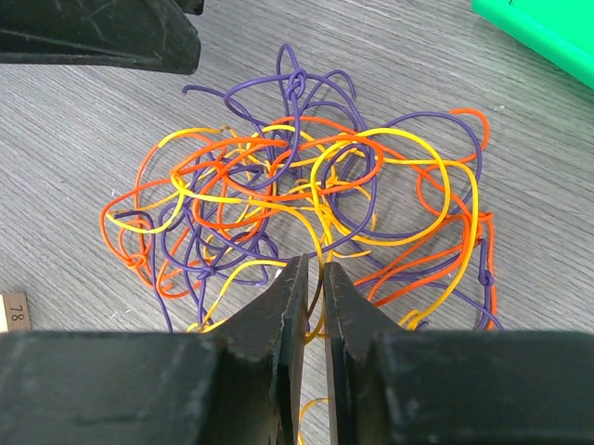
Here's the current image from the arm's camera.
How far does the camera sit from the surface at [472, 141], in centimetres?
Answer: Approximately 18.3 centimetres
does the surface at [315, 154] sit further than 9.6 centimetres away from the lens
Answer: Yes
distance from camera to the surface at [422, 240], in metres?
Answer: Approximately 0.184 metres
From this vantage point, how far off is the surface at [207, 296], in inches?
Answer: Approximately 8.5 inches
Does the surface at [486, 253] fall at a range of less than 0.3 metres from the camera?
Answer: Yes
